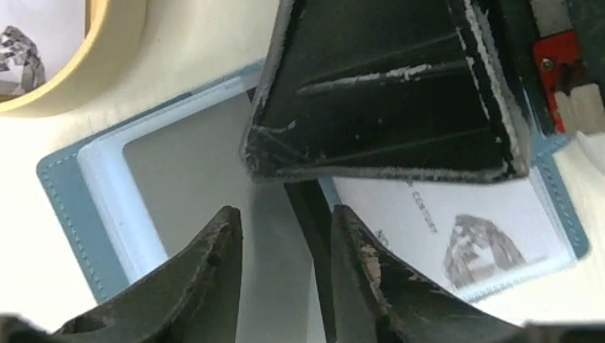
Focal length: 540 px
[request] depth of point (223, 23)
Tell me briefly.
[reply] From where the picture was taken, point (223, 23) is about 7.1 inches away.
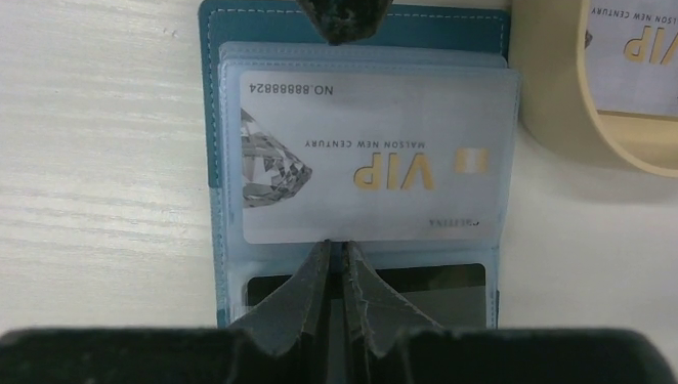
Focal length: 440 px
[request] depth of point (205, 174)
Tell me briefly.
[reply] From where the picture was taken, point (205, 174) is about 5.8 inches away.
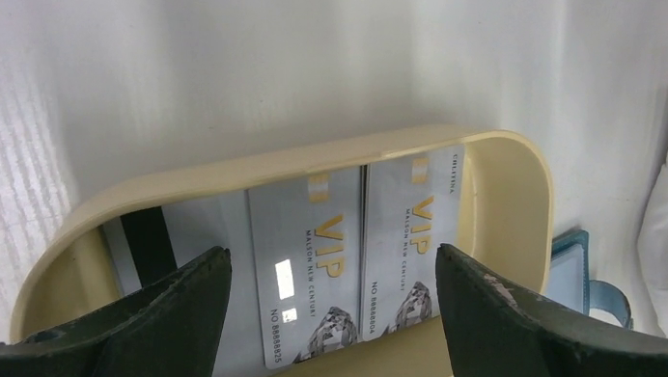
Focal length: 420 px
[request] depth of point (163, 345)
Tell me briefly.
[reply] From where the picture was taken, point (163, 345) is about 3.5 inches away.
